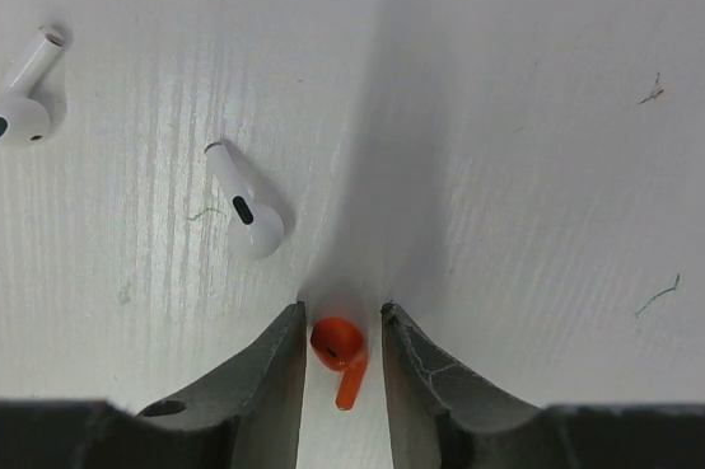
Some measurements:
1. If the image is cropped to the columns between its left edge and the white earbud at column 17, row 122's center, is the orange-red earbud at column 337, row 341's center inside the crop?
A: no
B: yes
A
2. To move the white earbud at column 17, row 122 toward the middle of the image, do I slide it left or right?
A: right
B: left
A
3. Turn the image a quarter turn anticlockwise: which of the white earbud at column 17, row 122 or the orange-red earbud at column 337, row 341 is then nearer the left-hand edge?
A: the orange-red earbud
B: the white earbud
B
